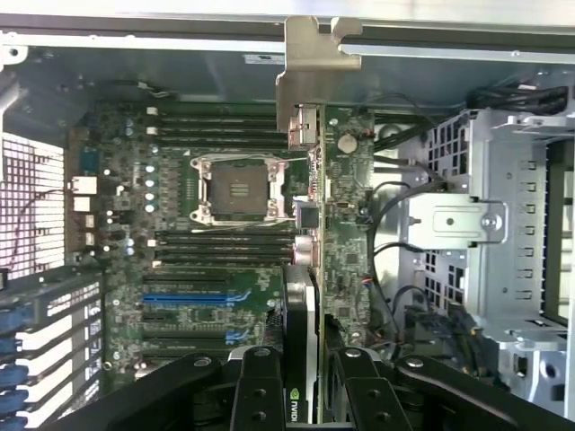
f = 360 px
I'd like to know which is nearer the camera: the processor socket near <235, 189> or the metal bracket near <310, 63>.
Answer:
Should be the metal bracket.
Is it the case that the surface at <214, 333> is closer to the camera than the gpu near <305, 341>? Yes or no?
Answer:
no
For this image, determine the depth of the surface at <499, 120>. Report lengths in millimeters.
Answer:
About 301mm.
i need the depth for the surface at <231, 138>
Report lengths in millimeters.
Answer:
Roughly 373mm from the viewpoint.
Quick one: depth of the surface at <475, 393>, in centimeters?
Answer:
Maybe 8.5cm.
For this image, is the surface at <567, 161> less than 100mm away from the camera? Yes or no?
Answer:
no
